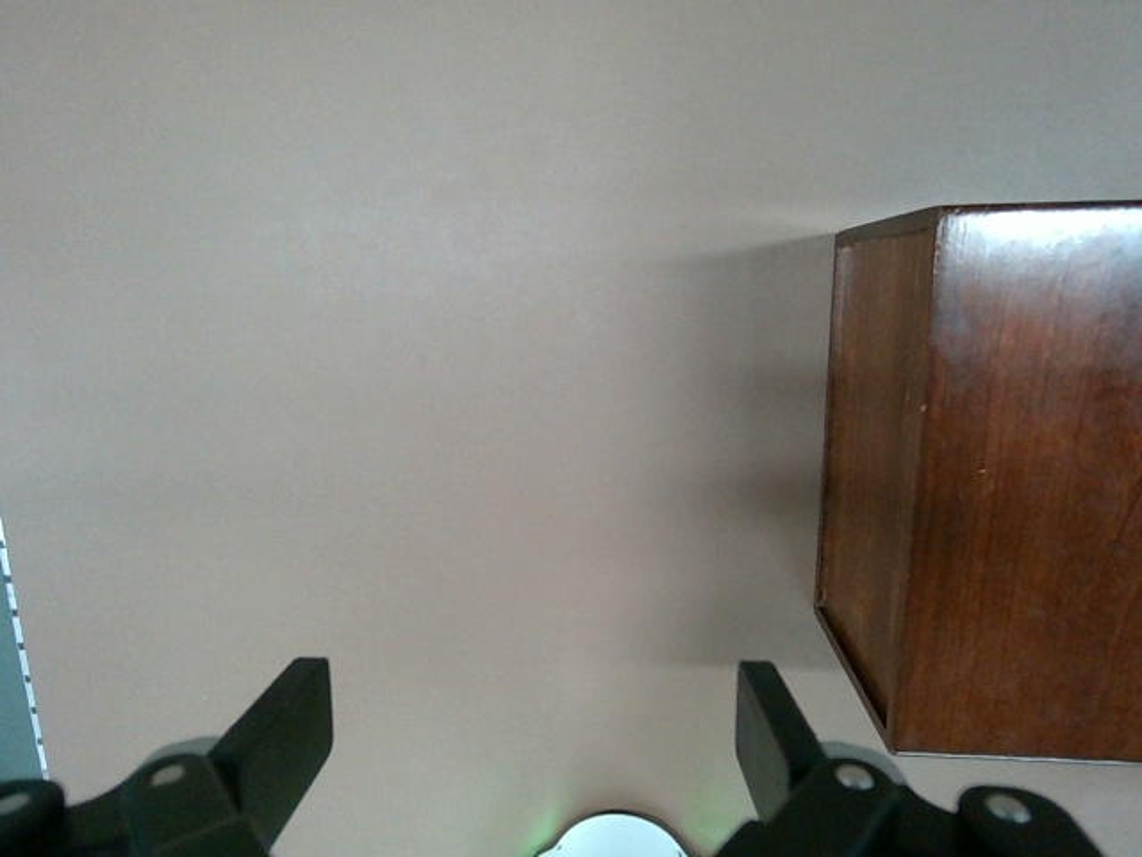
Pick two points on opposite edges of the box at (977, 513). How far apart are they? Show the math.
Physical span ~ 33.8 cm
Opposite edges: (977, 208), (977, 754)
Span in pixels = 754 - 208 = 546 px
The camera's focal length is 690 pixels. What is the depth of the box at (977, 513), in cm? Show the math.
Distance from the camera = focal length * physical span / span in pixels = 690 * 33.8 / 546 = 42.7 cm
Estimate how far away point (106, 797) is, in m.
0.105
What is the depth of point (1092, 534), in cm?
40.6
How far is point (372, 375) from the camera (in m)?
0.645
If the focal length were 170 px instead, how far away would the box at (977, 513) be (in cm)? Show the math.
Distance from the camera = focal length * physical span / span in pixels = 170 * 33.8 / 546 = 10.5 cm
